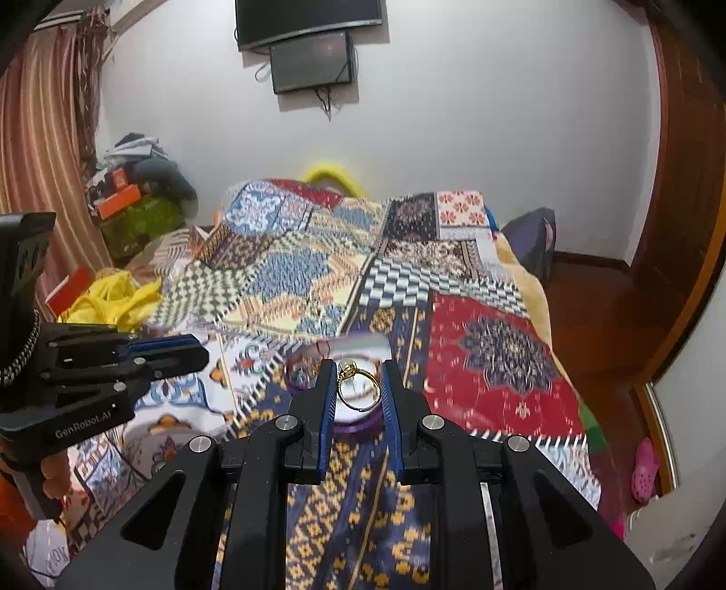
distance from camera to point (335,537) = 13.6 centimeters
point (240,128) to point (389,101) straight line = 81.7 centimeters
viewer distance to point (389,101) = 109.9 centimeters
